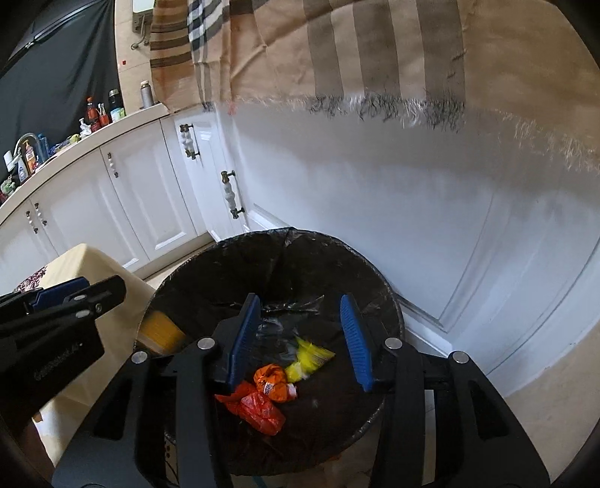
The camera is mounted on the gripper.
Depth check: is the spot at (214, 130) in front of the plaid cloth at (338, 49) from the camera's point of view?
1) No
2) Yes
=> 1
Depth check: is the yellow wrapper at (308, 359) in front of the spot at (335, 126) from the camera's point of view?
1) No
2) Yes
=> 1
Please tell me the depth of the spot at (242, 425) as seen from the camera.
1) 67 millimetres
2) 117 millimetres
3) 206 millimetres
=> 3
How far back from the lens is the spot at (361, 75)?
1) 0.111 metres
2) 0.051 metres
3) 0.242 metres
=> 1
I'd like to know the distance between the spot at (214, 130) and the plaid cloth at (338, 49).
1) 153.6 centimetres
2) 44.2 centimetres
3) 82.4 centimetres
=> 2
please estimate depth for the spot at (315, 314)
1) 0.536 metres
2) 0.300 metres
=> 2
